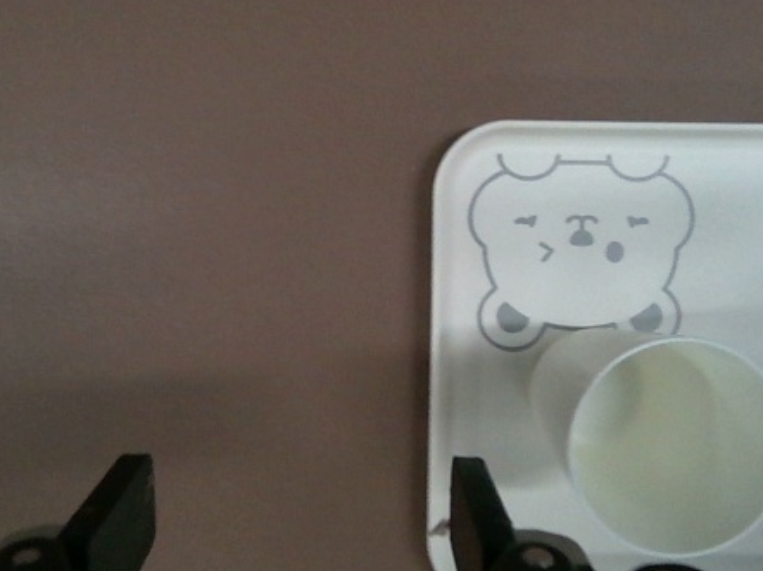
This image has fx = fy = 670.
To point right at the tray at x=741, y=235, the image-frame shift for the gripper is up.
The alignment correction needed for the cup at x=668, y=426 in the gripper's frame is 16 centimeters to the right and 3 centimeters down.
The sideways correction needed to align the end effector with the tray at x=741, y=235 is 19 centimeters to the right.
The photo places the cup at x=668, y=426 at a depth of 31 centimeters.
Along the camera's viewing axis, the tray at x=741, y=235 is 30 centimeters out.
